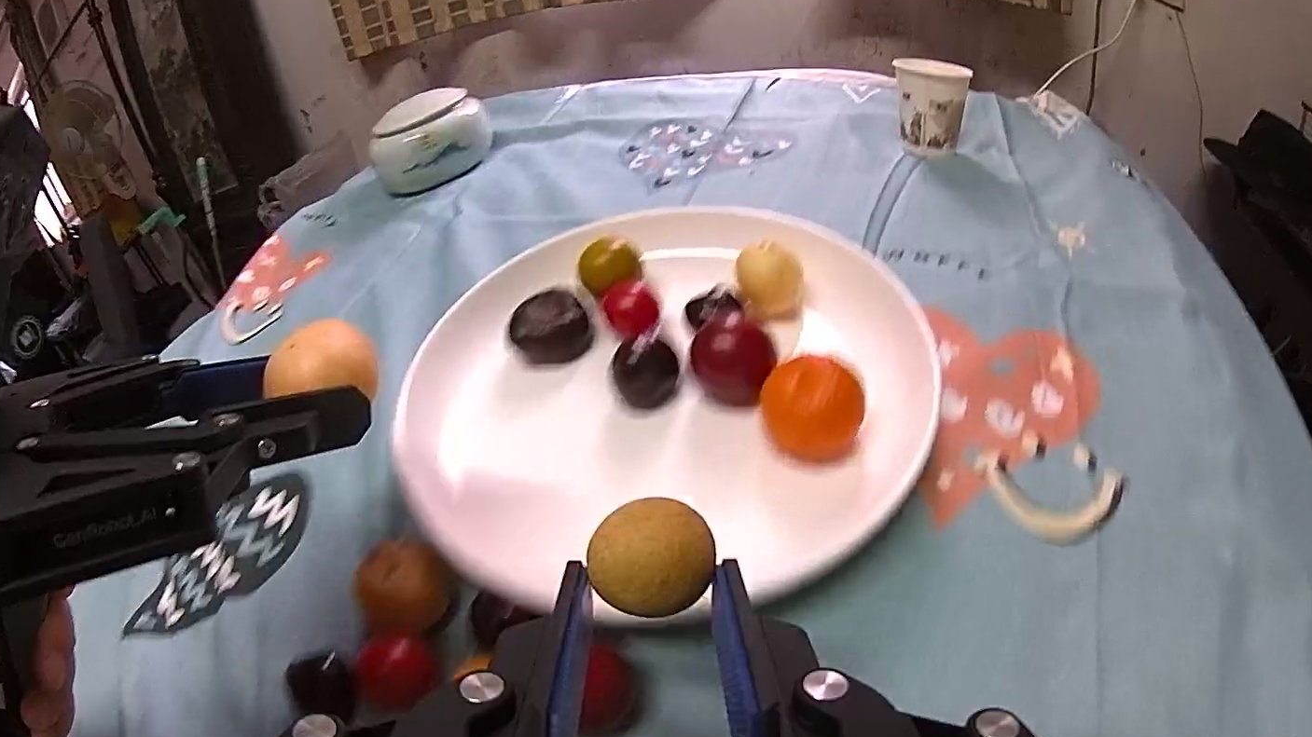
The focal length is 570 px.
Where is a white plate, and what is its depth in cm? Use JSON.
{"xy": [510, 457], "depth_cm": 26.9}
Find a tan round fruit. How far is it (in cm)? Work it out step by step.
Location: (650, 558)
Opposite edges: (586, 557), (714, 557)
Size in pixels = 714 − 586 = 128 px
Physical size ≈ 2.6 cm
Distance = focal length × physical size ÷ size in pixels = 570 × 2.6 ÷ 128 = 11.6 cm
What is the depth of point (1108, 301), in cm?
26.8
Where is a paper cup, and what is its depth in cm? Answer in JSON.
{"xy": [934, 88], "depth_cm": 37.4}
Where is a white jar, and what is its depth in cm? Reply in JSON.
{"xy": [432, 138], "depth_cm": 48.9}
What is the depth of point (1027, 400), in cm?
24.6
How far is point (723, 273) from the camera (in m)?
0.324
